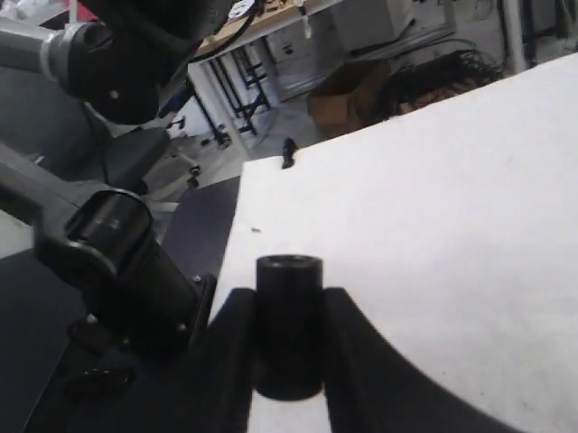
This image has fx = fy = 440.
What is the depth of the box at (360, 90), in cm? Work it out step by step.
True size ≈ 43.1 cm
Edge pixels: (318, 126), (389, 66)
Size in pixels = √((389 - 318)² + (126 - 66)²) = 93 px
Depth = focal length × true size / size in pixels = 440 × 43.1 / 93 = 203.9 cm
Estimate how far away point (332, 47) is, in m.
2.77
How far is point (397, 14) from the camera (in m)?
2.54
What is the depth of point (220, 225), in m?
0.65
